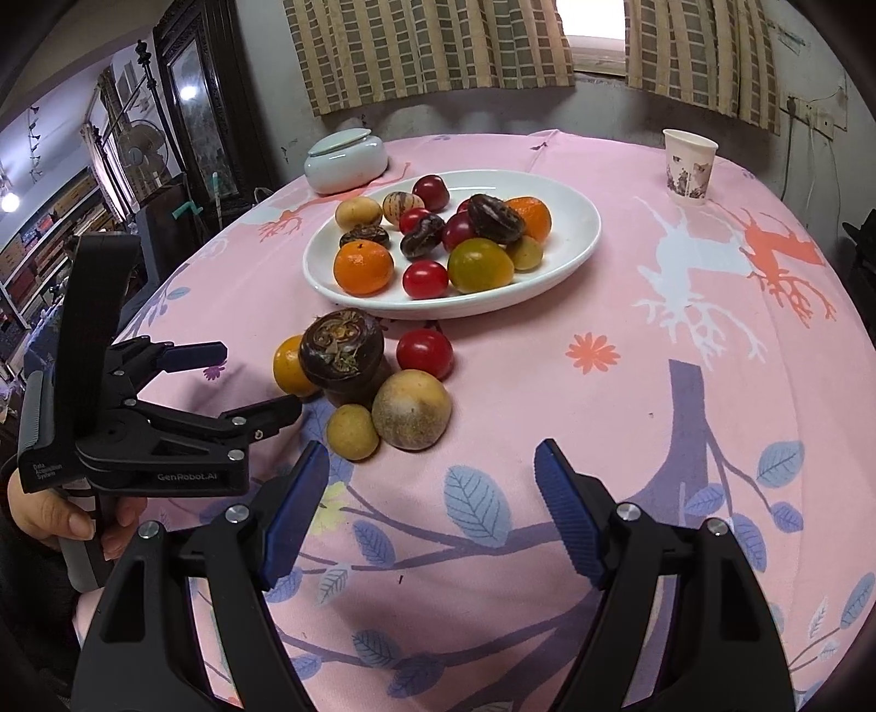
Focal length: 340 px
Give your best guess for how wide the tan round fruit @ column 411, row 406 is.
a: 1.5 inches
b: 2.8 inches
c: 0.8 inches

a

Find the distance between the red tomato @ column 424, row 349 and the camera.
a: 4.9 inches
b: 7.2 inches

b

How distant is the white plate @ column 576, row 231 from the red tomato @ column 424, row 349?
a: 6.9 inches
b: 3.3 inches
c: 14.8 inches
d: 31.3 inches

a

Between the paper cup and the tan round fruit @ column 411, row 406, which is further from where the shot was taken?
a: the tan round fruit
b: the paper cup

b

